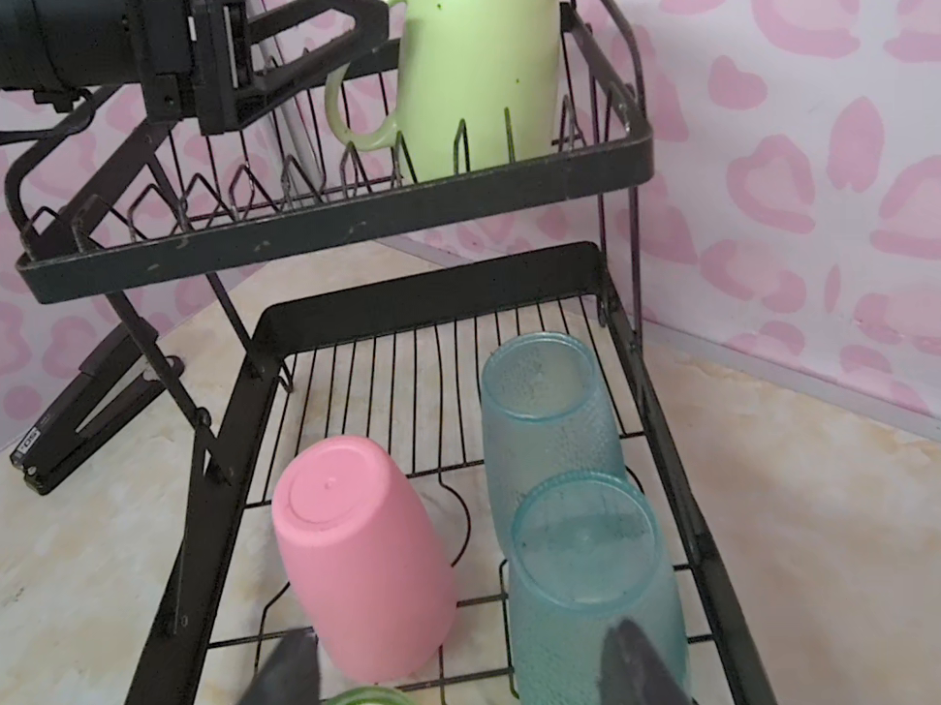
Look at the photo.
Operator: What lateral offset do the fingertips have to make up to be aligned with the mug located at column 481, row 40? Use a full sentence.
Robot: The sideways correction needed to align the end effector with the mug located at column 481, row 40 is 1.6 centimeters right.
Operator: How far does the mug located at column 481, row 40 lie from the point of view of this shot? Use a full sentence.
Robot: Relative to the camera, the mug located at column 481, row 40 sits at a depth of 28.4 centimeters.
Operator: Would the jaws have to travel up or down in the wrist-cam image to be aimed directly at the mug located at column 481, row 40? Use a full sentence.
Robot: The gripper, to aim squarely at the mug located at column 481, row 40, must move in the image up.
